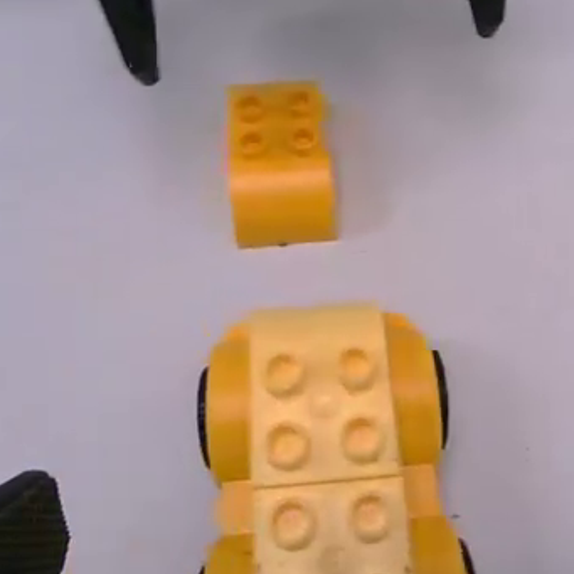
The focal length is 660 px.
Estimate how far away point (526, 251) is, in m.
0.213
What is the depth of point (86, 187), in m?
0.223
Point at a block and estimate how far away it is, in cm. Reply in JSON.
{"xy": [283, 174], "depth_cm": 20.2}
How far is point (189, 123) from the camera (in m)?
0.238
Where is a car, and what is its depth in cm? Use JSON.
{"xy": [330, 492], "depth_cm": 13.6}
